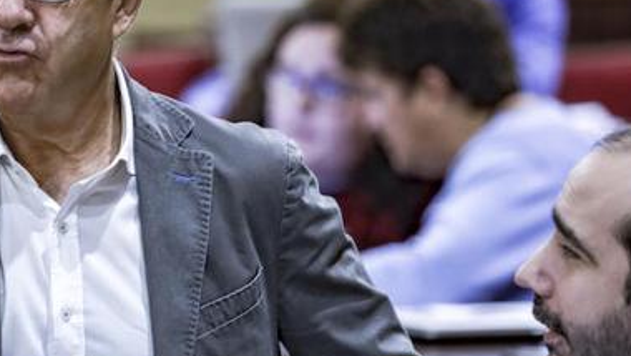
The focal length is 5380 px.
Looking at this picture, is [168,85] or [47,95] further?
[168,85]

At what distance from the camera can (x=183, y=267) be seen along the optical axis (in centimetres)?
558

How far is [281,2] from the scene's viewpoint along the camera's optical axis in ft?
54.7

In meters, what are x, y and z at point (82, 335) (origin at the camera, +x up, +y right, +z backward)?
(-0.16, -0.24, -5.55)

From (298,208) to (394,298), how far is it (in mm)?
3668

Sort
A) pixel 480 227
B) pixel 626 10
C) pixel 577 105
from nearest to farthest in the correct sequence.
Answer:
pixel 480 227 → pixel 577 105 → pixel 626 10

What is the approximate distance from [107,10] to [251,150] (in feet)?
0.98

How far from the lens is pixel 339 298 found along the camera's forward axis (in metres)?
5.74

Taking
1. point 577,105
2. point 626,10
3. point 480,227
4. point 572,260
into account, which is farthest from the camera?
point 626,10

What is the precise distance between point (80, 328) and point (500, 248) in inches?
161

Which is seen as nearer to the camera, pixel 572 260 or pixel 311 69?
pixel 572 260

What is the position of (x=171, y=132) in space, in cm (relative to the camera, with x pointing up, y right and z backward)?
(5, -15, -572)

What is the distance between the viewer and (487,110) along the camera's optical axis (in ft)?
32.8

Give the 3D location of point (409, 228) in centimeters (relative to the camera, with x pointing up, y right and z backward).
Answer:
(-10, 18, -1041)

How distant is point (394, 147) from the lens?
10.1m

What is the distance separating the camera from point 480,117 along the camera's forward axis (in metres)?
10.00

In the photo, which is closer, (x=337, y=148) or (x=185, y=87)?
(x=337, y=148)

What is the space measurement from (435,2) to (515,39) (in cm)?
382

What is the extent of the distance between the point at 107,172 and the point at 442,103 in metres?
4.38

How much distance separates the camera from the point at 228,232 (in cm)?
564

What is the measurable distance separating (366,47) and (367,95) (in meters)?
0.10

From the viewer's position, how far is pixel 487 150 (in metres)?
9.69

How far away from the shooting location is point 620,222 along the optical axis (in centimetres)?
540
